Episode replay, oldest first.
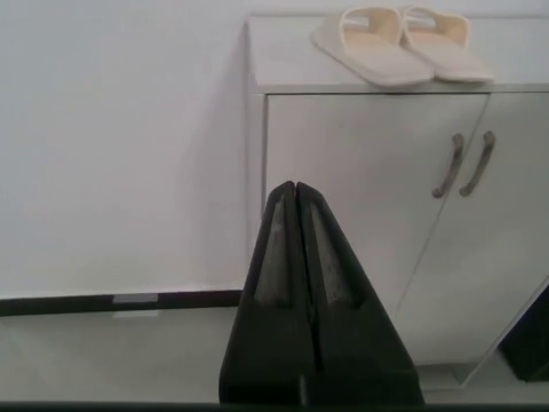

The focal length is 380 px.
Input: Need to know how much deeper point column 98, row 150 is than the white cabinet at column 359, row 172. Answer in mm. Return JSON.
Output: {"estimate_mm": 191}
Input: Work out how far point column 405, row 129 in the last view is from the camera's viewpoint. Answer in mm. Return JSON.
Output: {"estimate_mm": 324}
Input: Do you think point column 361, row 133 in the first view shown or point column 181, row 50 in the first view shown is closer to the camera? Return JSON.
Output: {"estimate": "point column 361, row 133 in the first view shown"}
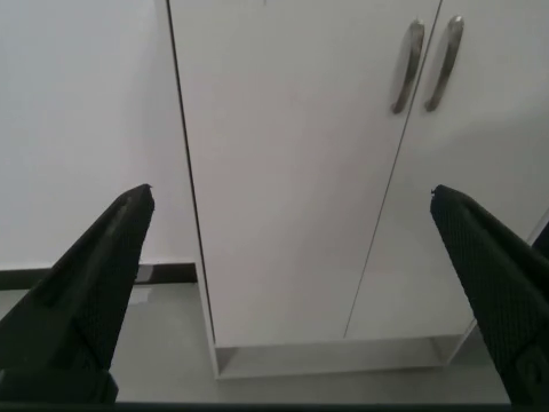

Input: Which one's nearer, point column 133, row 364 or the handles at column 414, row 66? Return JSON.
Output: {"estimate": "handles at column 414, row 66"}
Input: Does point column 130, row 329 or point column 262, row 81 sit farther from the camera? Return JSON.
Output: {"estimate": "point column 130, row 329"}
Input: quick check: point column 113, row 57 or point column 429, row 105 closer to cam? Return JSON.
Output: {"estimate": "point column 429, row 105"}
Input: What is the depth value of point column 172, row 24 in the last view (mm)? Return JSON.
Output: {"estimate_mm": 259}
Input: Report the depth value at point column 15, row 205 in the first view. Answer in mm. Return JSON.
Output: {"estimate_mm": 595}
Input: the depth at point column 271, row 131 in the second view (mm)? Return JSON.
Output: {"estimate_mm": 320}
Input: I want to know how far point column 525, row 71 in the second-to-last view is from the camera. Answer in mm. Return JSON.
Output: {"estimate_mm": 328}
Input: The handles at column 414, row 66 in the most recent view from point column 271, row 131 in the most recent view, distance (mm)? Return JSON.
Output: {"estimate_mm": 122}
